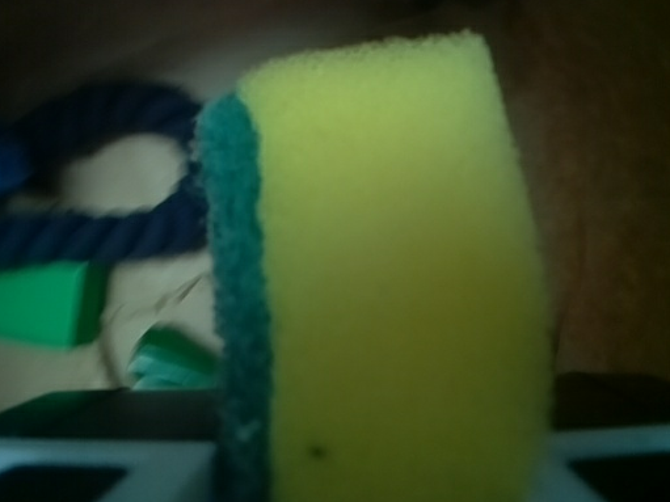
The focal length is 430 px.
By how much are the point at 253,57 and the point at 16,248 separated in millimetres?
96

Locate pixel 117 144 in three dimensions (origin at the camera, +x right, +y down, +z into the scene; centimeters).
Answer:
(-7.5, -3.7, 14.7)

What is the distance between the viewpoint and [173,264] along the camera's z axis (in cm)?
15.0

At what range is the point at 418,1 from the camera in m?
0.139

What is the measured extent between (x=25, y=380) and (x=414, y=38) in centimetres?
18.2

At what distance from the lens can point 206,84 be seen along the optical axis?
14.3 cm

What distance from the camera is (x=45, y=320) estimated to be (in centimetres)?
13.2

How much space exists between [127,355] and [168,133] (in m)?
0.078

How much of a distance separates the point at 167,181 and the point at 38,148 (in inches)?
1.63

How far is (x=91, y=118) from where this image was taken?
0.135 metres

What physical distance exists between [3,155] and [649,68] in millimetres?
209

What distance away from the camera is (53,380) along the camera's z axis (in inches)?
5.82

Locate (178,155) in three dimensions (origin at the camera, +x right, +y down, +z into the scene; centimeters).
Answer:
(-5.3, -3.3, 14.6)

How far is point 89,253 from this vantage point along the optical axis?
131 millimetres

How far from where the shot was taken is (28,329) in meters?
0.132

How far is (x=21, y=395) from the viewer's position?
14.8cm

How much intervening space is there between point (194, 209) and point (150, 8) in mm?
69

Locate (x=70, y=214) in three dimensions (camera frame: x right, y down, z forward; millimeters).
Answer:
(-82, -12, 131)
